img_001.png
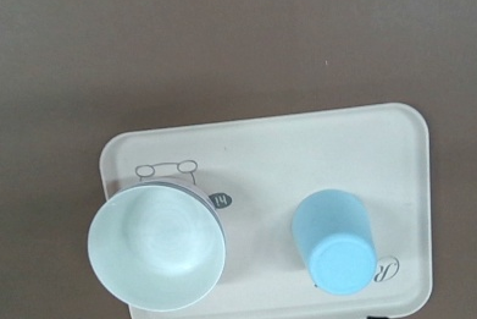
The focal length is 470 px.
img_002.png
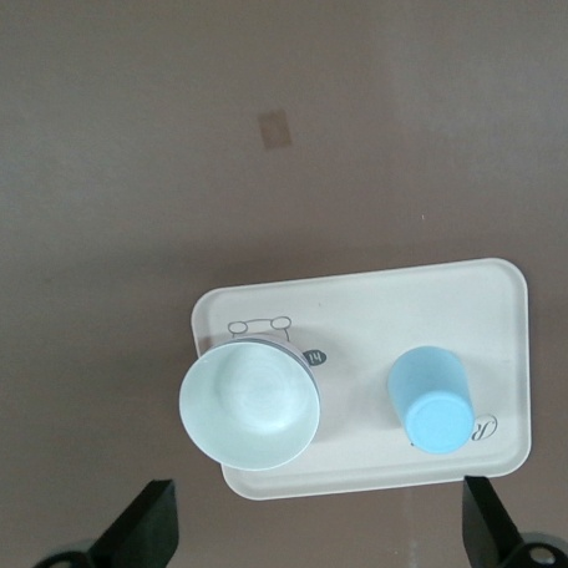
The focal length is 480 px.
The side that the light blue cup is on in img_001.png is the right.
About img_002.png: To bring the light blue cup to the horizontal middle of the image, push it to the left.
